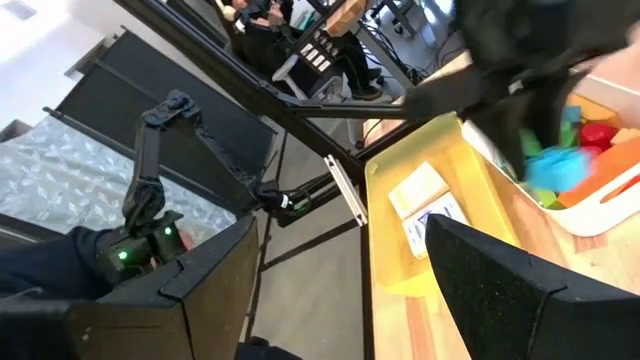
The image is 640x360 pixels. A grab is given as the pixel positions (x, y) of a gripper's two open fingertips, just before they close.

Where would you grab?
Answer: [[494, 217], [514, 208]]

